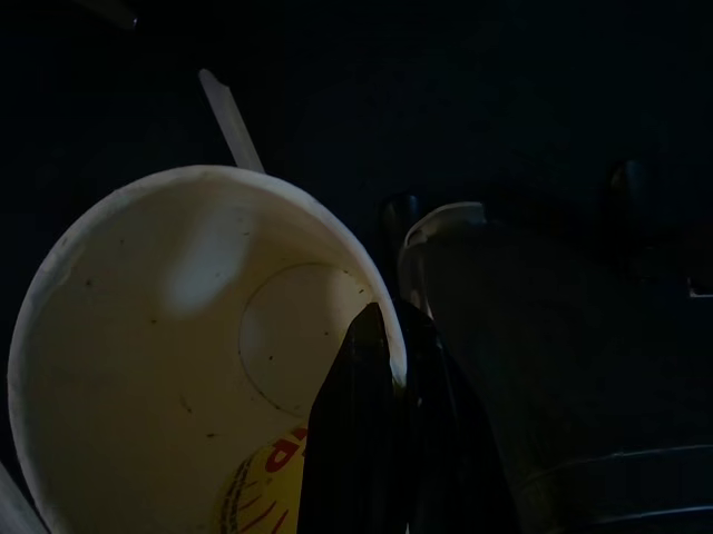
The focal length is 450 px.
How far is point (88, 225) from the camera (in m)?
0.08
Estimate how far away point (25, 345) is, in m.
0.08
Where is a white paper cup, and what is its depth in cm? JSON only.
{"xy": [184, 319], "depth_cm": 12.8}
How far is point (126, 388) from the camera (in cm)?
10.3
